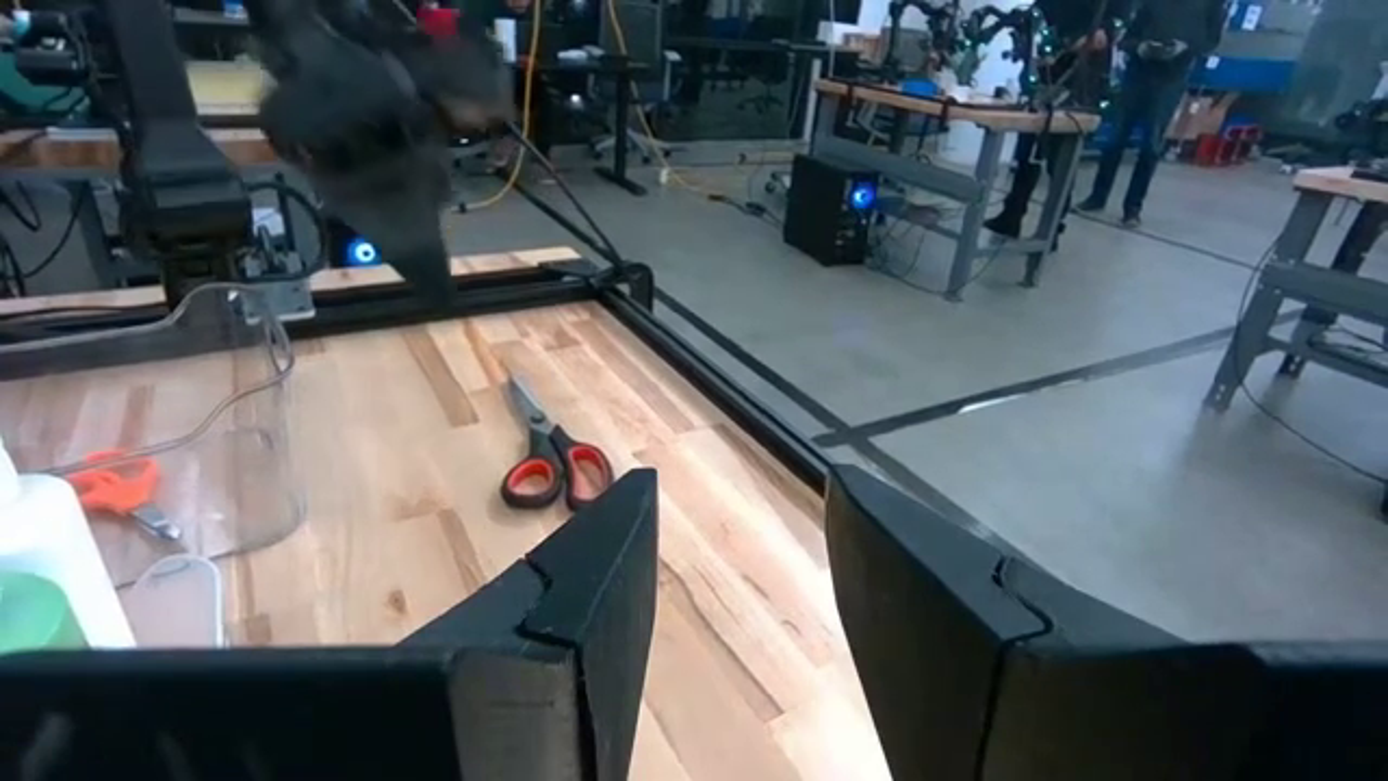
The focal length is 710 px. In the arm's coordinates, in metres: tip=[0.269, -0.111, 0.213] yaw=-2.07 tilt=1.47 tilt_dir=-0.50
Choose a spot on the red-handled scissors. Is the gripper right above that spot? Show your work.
Red-handled scissors: at (567, 467)
Going straight down, the gripper lands: below the image
Error right in the image: about -0.090 m
Error up in the image: about 0.326 m
Image right, in the arm's axes = (cos(yaw), sin(yaw)) = (cos(-2.07), sin(-2.07)) = (-0.479, -0.878)
Image up, in the arm's axes = (-sin(yaw), cos(yaw)) = (0.878, -0.479)
Move = error right * image right + error up * image up = -0.090 * (-0.479, -0.878) + 0.326 * (0.878, -0.479) = (0.329, -0.077) m
New position = tip + move = (0.269, -0.111) + (0.329, -0.077) = (0.598, -0.188) m
Length of the move = sqrt(0.329^2 + (-0.077)^2) = 0.338 m
Lined up (within 0.02 m)? 0.338 >= 0.02, so no
